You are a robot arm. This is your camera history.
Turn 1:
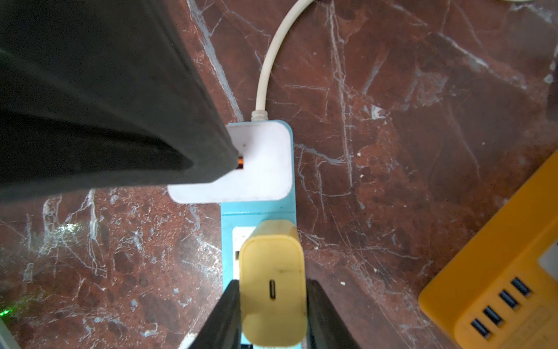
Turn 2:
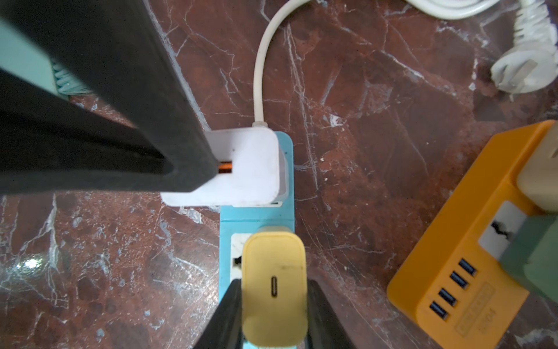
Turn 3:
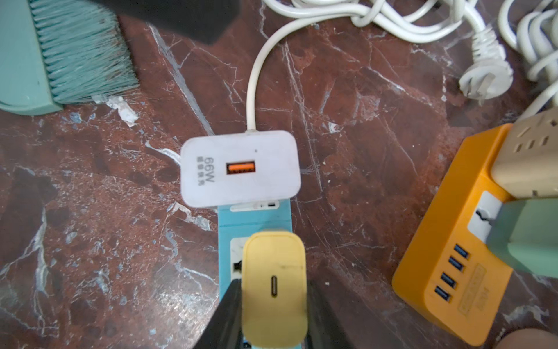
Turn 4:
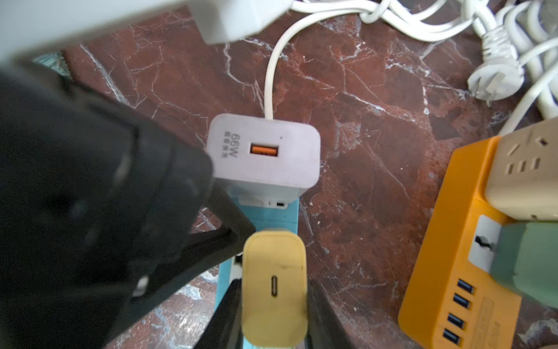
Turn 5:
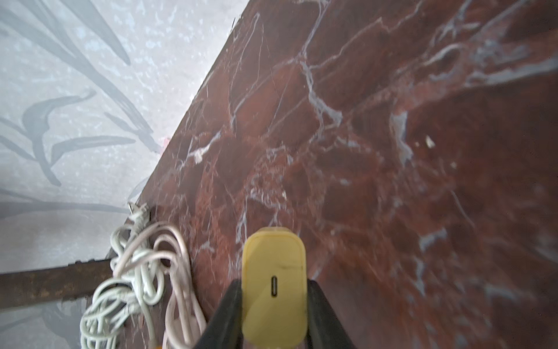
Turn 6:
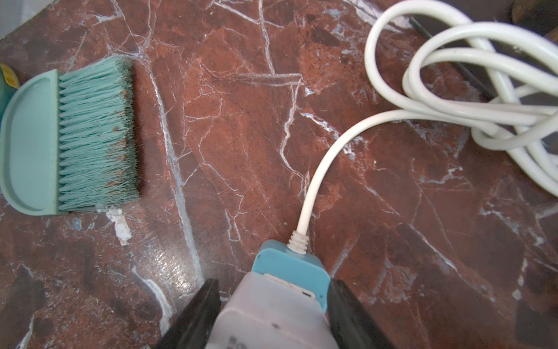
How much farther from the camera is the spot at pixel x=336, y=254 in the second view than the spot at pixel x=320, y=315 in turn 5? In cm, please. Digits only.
8.3

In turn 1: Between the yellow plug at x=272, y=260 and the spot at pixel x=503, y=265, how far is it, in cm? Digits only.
13.9

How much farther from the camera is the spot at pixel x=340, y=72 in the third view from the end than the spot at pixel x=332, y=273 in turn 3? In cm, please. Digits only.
3.4

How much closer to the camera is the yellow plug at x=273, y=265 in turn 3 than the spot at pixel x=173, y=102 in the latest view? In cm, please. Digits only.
9.0

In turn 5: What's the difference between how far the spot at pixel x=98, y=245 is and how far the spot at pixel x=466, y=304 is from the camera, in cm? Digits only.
45.2

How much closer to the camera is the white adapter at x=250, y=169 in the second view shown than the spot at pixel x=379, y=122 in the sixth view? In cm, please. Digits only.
7.8

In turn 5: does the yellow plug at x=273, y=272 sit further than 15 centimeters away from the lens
No

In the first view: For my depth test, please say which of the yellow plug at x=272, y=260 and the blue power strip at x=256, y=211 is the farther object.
blue power strip

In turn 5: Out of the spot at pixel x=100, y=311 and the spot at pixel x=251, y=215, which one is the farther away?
spot at pixel x=100, y=311

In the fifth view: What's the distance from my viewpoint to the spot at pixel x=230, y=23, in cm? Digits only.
30.5

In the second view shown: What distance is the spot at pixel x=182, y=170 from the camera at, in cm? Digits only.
6.1

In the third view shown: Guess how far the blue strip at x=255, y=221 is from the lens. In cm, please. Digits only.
12.1

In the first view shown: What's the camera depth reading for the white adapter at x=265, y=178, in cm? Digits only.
7.5

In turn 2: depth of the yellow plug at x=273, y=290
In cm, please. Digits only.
8.2

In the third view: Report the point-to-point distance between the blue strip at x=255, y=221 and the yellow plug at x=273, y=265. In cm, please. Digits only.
4.0

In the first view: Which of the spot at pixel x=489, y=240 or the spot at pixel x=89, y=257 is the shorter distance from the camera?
spot at pixel x=489, y=240

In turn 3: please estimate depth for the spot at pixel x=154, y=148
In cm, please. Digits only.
16.3

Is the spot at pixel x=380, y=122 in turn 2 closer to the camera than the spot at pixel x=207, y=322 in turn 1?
No

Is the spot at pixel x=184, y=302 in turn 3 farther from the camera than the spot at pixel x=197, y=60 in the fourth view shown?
No

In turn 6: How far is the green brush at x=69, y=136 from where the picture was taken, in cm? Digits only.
16.5

